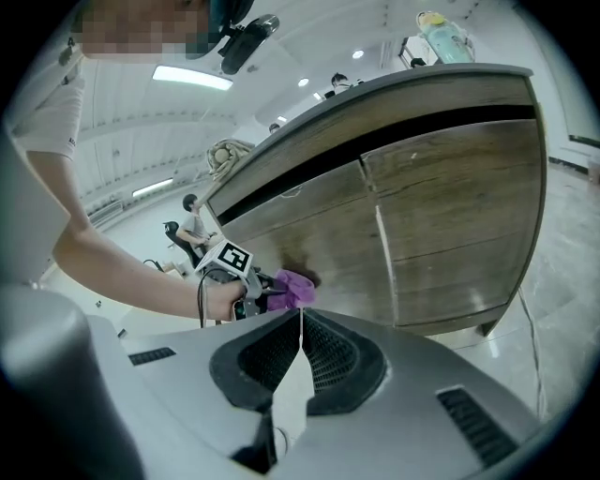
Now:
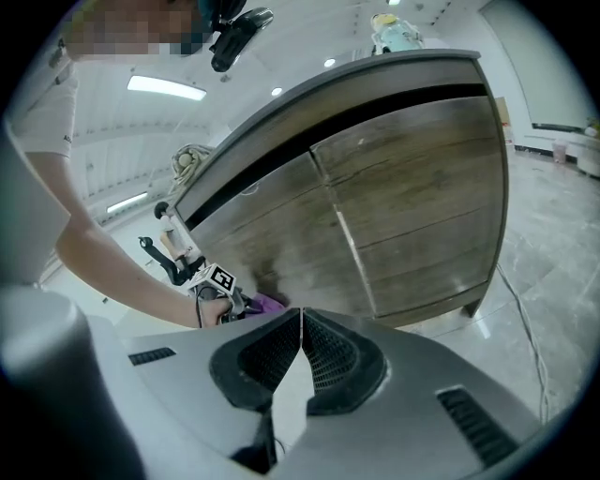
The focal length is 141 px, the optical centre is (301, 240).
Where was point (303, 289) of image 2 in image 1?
[332, 292]
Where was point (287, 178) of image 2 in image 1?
[332, 185]
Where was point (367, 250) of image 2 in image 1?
[402, 264]
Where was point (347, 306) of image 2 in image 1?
[370, 313]
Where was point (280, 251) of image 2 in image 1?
[315, 255]
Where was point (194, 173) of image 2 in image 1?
[231, 170]
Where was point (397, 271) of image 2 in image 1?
[427, 286]
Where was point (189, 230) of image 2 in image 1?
[221, 224]
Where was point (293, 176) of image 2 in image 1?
[339, 184]
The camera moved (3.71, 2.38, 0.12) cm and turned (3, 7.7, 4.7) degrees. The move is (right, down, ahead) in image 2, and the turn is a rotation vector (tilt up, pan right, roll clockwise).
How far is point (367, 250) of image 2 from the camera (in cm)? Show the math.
Match in image 1: (402, 264)
Lens distortion: too large to triangulate
Depth by eye: about 26.0 cm
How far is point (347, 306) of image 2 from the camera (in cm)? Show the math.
Match in image 1: (370, 313)
Lens distortion: too large to triangulate
Depth by eye: about 34.9 cm
